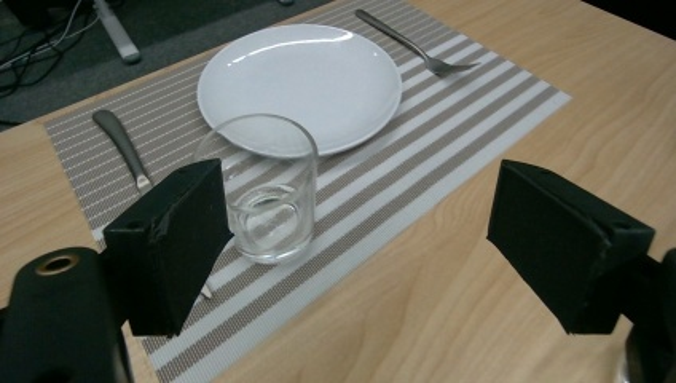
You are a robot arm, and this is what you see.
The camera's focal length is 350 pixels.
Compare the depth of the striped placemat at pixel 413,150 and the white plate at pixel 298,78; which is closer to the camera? The striped placemat.
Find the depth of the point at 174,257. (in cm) 7.3 cm.
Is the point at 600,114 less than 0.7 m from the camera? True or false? True.
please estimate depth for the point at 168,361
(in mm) 218 mm.
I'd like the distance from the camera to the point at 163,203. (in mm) 75 mm.
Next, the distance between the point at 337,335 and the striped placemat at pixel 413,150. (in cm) 17.6 cm.
